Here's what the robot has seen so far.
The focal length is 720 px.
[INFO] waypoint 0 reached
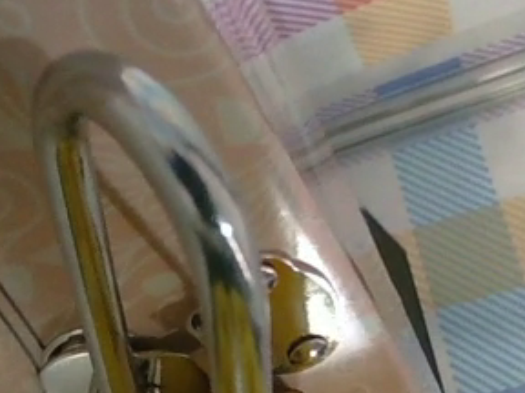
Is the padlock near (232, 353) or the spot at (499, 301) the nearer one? padlock near (232, 353)
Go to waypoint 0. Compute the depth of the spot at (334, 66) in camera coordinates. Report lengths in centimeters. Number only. 68.3
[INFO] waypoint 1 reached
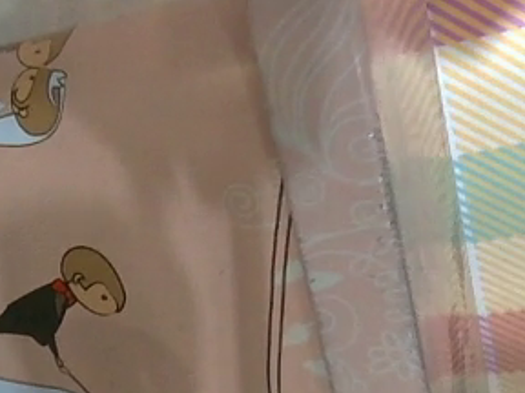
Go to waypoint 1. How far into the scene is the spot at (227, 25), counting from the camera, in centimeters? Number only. 9.8
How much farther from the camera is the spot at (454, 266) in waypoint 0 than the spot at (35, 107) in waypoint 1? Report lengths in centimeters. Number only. 58.7
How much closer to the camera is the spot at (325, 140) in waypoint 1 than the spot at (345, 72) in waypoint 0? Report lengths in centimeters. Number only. 60.0
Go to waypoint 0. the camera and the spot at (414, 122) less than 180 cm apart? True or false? true
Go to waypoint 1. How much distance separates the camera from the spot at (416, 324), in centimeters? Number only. 10.5
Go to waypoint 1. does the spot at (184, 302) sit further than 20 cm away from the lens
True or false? false
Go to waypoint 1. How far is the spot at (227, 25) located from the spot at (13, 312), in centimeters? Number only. 6.4
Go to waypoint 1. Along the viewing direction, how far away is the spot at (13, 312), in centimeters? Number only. 12.5
